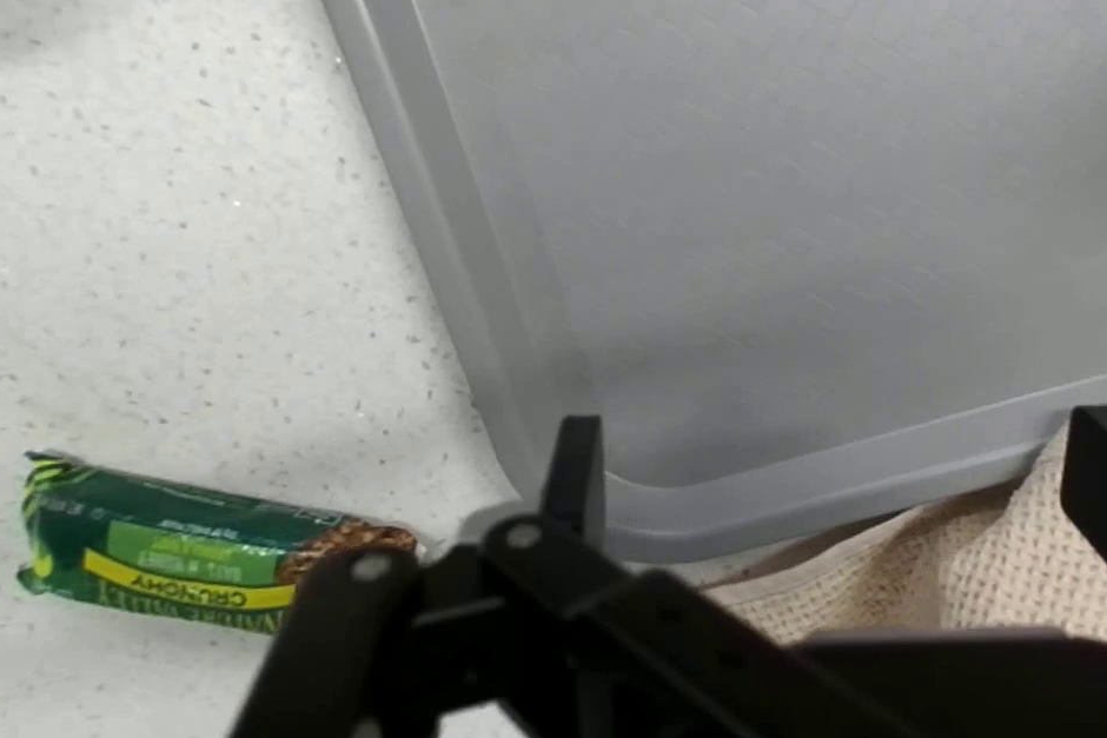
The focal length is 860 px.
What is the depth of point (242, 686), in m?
0.317
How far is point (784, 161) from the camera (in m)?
0.262
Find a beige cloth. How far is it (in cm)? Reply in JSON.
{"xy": [981, 559], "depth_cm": 25.0}
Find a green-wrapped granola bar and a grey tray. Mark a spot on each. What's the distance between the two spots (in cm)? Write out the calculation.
Green-wrapped granola bar: pixel (150, 547), depth: about 27.2 cm
Grey tray: pixel (861, 194), depth: about 26.5 cm
Difference in the image plane: about 24.9 cm
Depth difference = 27.2 - 26.5 = 0.7 cm
Straight-line distance = sqrt(difference in the image plane^2 + depth difference^2) = sqrt(24.9^2 + 0.7^2) = 24.9 cm
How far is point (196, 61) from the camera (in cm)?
25.5
